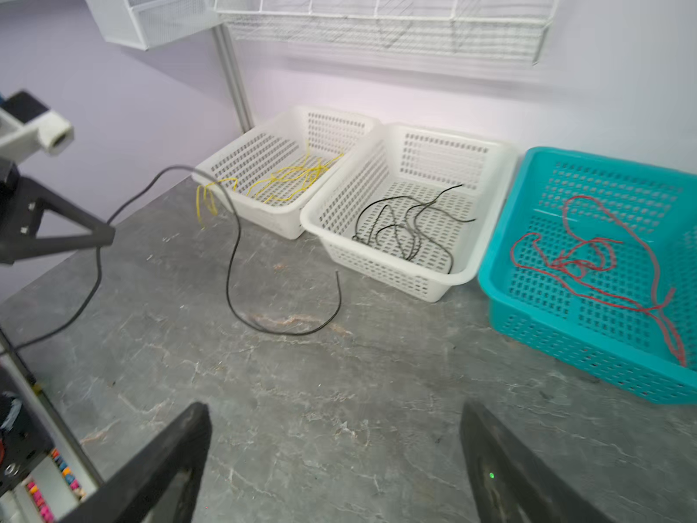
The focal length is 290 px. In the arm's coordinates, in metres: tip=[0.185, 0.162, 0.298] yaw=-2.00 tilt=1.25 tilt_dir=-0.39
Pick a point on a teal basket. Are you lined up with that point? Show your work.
Teal basket: pixel (590, 344)
Spot straight below the gripper: (361, 518)
Error right in the picture: about 0.238 m
Error up in the picture: about 0.110 m
Picture right, in the arm's axes = (cos(yaw), sin(yaw)) = (cos(-2.00), sin(-2.00)) = (-0.416, -0.909)
Picture up, in the arm's axes = (-sin(yaw), cos(yaw)) = (0.909, -0.416)
Move = error right * picture right + error up * picture up = 0.238 * (-0.416, -0.909) + 0.110 * (0.909, -0.416) = (0.001, -0.262) m
Target = tip + move = (0.185, 0.162) + (0.001, -0.262) = (0.186, -0.100) m
Length of the move = sqrt(0.001^2 + (-0.262)^2) = 0.262 m
Lined up (within 0.02 m)? 0.262 >= 0.02, so no
